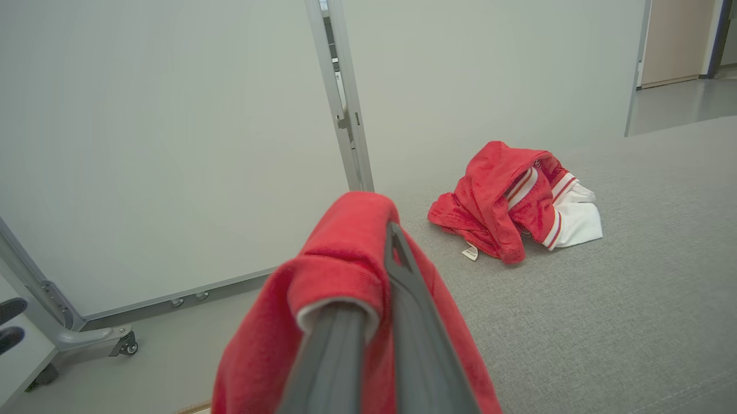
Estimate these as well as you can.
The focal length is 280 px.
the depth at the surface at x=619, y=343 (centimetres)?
23.1 centimetres.

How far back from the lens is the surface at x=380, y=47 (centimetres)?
74.7 centimetres.

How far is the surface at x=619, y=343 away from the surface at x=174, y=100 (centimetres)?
93.3 centimetres.

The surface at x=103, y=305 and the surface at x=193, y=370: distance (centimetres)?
43.5 centimetres.

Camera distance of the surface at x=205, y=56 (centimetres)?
68.3 centimetres.

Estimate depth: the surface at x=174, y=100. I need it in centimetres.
70.6 centimetres.

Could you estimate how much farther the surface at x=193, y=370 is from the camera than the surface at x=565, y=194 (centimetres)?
32.8 centimetres.

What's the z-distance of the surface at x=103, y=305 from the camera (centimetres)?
87.3 centimetres.

